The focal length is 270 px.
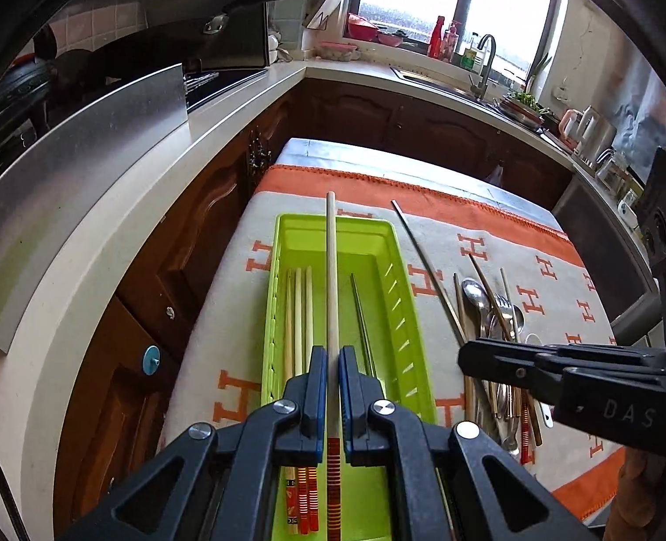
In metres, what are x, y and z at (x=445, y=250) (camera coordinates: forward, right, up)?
(0.330, 0.147, 0.028)

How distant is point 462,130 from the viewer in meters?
0.750

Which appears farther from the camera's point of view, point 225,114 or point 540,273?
point 540,273

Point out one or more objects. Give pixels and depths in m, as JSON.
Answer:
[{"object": "sink faucet", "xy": [480, 89], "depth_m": 0.908}, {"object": "green tray", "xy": [409, 314], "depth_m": 0.211}, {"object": "desk run dark wooden cabinets", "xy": [363, 108], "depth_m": 0.748}, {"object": "pale wooden chopstick", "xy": [332, 274], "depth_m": 0.144}]

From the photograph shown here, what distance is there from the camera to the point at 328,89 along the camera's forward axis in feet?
2.331

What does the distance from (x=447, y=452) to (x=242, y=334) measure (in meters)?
0.197

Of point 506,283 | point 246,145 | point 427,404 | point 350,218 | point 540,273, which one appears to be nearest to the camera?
point 427,404

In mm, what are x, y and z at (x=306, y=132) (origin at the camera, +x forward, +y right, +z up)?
(832, -88, 470)

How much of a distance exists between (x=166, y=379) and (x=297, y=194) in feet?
0.992

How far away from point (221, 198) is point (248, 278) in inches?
8.55

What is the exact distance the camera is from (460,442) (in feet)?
0.185

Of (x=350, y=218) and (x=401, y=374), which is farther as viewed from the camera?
(x=350, y=218)

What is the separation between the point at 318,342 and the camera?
0.741 feet

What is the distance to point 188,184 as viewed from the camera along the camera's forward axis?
252 millimetres

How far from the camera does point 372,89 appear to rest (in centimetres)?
69.6

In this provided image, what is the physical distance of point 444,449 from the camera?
0.197 ft

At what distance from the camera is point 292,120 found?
73.7 cm
